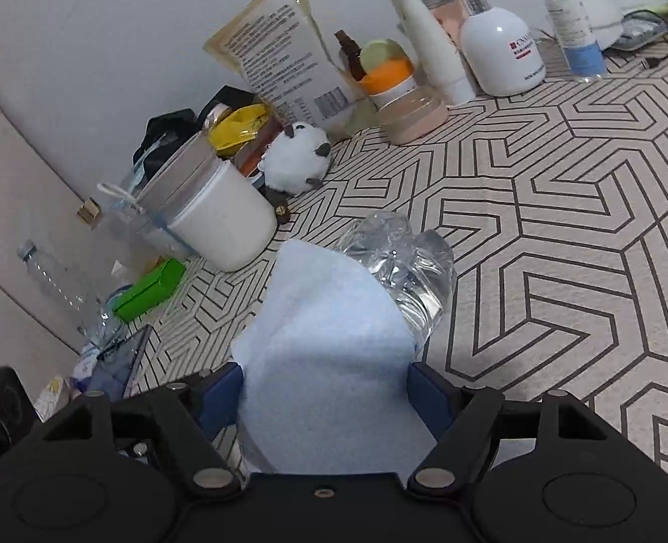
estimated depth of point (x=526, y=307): 17.0 centimetres
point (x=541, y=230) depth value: 19.5 centimetres
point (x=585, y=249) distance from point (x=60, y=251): 119.1 centimetres
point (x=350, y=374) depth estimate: 13.2 centimetres
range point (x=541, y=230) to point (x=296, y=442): 17.4 centimetres
